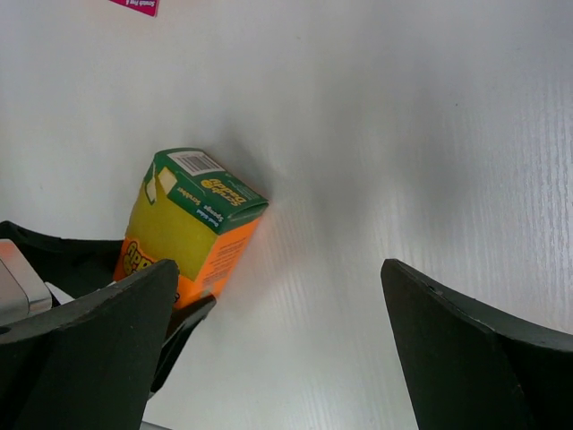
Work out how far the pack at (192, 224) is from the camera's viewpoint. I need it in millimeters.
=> 219 millimeters, roughly.
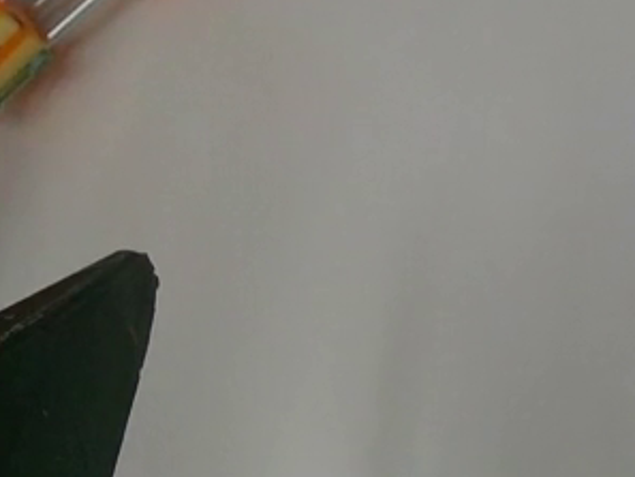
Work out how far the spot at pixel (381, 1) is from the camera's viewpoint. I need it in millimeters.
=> 540 millimeters, roughly.
